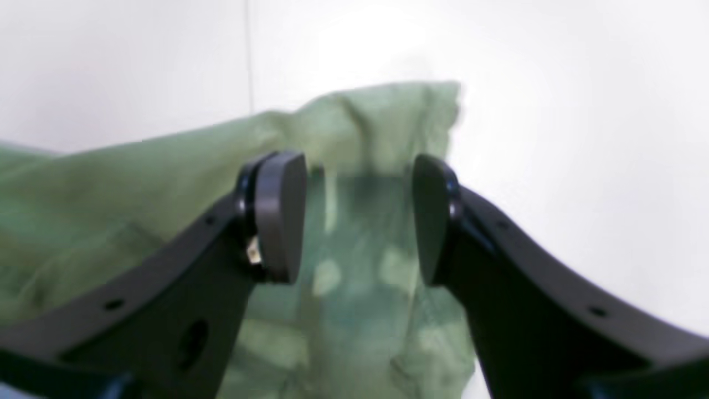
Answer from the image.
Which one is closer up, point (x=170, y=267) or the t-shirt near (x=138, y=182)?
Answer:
point (x=170, y=267)
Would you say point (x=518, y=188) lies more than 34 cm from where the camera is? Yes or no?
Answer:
no
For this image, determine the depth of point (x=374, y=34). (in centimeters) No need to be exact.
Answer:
17 cm
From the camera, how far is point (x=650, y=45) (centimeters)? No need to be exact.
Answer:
18 cm
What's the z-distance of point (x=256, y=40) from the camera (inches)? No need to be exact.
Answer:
7 in
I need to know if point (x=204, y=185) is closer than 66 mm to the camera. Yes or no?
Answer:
no
